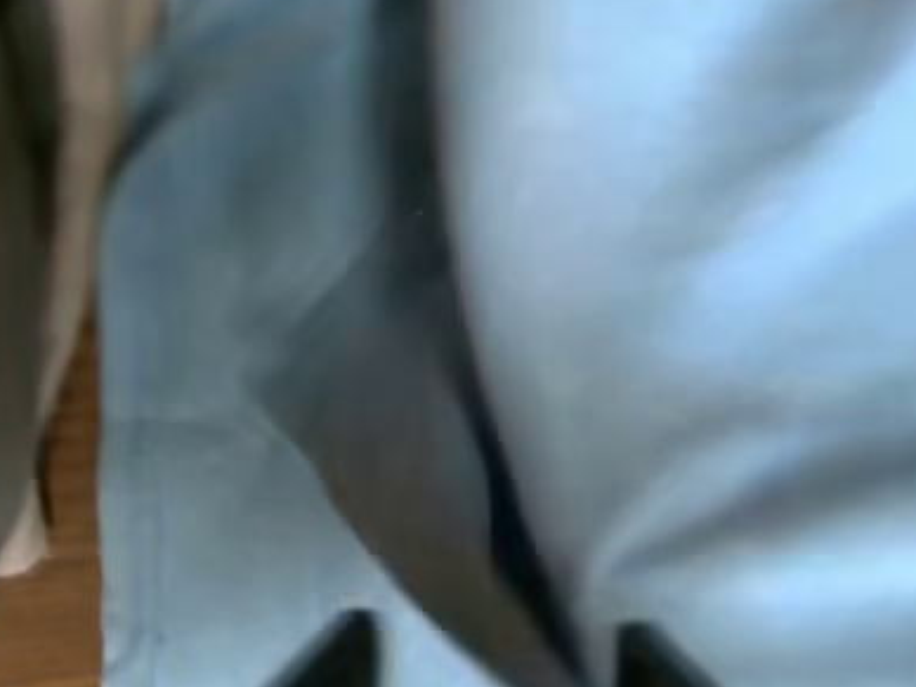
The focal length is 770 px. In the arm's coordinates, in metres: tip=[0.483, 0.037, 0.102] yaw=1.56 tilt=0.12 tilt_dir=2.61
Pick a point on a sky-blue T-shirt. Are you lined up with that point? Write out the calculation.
Sky-blue T-shirt: at (853, 305)
Spot straight below the gripper: (472, 372)
Offset right in the image ≈ 0.100 m
Offset up in the image ≈ 0.015 m
Image right, in the arm's axes = (cos(yaw), sin(yaw)) = (cos(1.56), sin(1.56)) = (0.011, 1.000)
Image up, in the arm's axes = (-sin(yaw), cos(yaw)) = (-1.000, 0.011)
Move = offset right * image right + offset up * image up = 0.100 * (0.011, 1.000) + 0.015 * (-1.000, 0.011) = (-0.014, 0.100) m
Goal = tip + move = (0.483, 0.037) + (-0.014, 0.100) = (0.469, 0.137) m
Distance to move = sqrt((-0.014)^2 + 0.100^2) = 0.101 m
Lined up (within 0.02 m)? 0.101 >= 0.02, so no
